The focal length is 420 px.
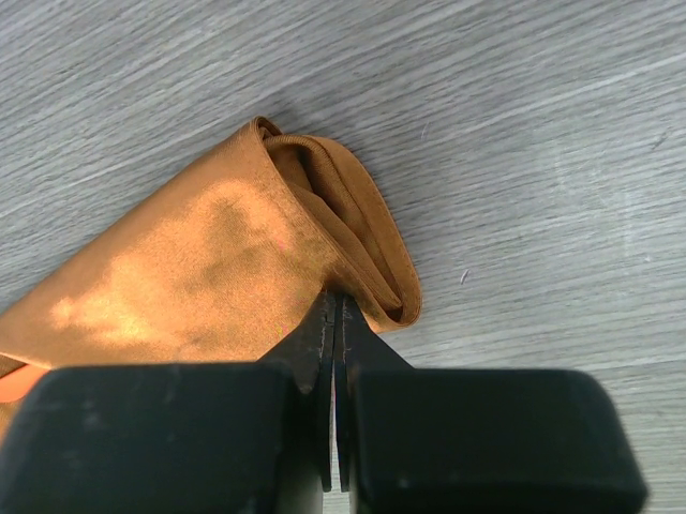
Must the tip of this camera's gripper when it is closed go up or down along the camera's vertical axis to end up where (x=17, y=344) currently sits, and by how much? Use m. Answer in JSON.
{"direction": "down", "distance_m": 0.020}

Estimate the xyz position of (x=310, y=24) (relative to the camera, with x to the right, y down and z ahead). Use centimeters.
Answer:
(-1.0, -7.1, 12.7)

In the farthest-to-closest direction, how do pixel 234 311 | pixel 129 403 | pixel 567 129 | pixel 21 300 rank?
pixel 21 300 → pixel 234 311 → pixel 567 129 → pixel 129 403

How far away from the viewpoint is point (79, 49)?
14.9 centimetres

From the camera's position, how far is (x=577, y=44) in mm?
112

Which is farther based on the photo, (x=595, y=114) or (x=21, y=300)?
(x=21, y=300)

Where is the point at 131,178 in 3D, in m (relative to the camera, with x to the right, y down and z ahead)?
(-0.083, -0.030, 0.162)

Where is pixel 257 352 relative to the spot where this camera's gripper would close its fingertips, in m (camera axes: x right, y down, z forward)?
(-0.031, 0.020, 0.014)

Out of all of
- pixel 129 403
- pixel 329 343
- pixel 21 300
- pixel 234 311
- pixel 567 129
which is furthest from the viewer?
pixel 21 300

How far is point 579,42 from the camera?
0.11 metres

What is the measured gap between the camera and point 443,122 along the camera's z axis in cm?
12.7

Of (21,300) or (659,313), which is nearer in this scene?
(659,313)

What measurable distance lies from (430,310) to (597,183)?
66mm

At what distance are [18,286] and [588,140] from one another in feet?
0.81

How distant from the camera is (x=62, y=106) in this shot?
15.9cm

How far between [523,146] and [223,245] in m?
0.10

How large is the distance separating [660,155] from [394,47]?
0.08 meters

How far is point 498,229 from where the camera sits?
13.4 centimetres

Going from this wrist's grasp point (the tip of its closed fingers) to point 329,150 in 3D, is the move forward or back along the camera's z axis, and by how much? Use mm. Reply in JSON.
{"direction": "back", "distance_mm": 18}

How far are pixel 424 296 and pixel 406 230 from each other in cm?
2.5

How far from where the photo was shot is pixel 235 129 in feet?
0.47

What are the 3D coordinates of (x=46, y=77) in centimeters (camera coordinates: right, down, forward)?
(-11.2, -6.7, 15.6)

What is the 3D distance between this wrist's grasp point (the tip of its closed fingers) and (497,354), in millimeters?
60

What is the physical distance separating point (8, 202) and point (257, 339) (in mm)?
130

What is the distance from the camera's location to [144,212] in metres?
0.15

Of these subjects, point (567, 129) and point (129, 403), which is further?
point (567, 129)

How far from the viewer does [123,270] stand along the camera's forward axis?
0.15m
